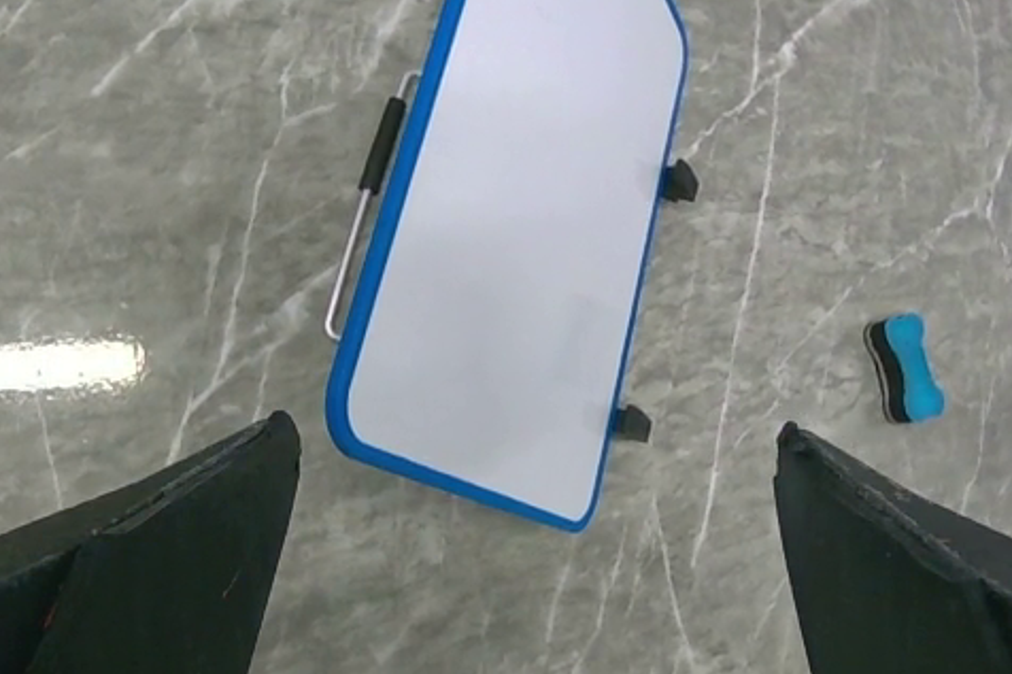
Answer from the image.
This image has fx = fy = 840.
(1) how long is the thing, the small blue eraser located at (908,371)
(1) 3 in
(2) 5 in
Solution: (1) 3 in
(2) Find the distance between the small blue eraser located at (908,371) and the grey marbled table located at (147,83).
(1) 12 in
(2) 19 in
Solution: (2) 19 in
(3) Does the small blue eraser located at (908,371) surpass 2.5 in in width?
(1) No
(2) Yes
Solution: (1) No
